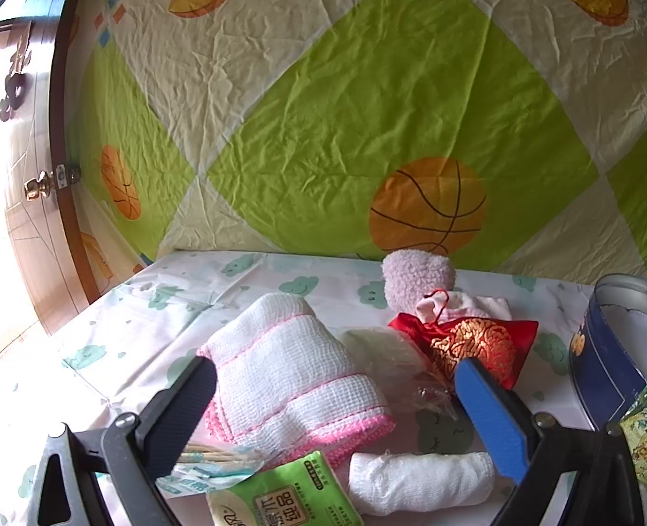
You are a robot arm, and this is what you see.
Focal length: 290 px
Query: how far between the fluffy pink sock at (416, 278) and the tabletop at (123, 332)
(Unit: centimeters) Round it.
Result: 33 centimeters
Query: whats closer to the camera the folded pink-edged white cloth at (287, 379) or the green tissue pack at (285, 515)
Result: the green tissue pack
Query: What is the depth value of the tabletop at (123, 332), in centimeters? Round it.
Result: 27 centimeters
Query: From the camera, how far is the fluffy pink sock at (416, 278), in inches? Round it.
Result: 10 inches
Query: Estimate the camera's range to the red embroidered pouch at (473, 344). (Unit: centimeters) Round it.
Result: 18 centimeters
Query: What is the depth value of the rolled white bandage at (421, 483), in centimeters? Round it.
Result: 11 centimeters
